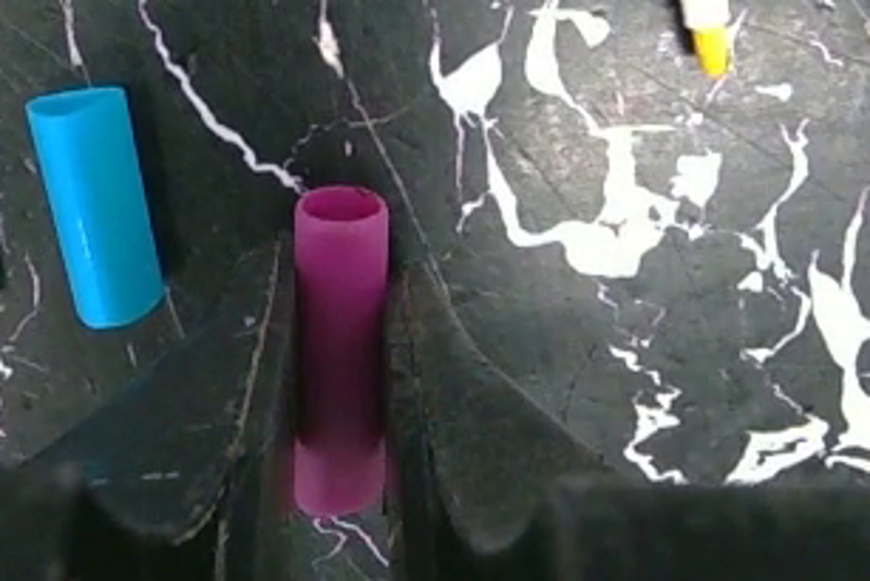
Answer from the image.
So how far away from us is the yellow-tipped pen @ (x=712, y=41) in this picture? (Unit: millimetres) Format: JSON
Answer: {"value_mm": 139}
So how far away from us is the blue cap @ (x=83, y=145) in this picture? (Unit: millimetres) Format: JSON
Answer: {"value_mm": 140}
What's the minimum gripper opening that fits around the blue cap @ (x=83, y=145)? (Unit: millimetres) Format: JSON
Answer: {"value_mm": 11}
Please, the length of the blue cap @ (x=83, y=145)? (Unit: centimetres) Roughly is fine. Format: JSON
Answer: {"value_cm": 3}
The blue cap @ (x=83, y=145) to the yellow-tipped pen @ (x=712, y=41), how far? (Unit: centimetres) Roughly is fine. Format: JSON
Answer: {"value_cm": 8}
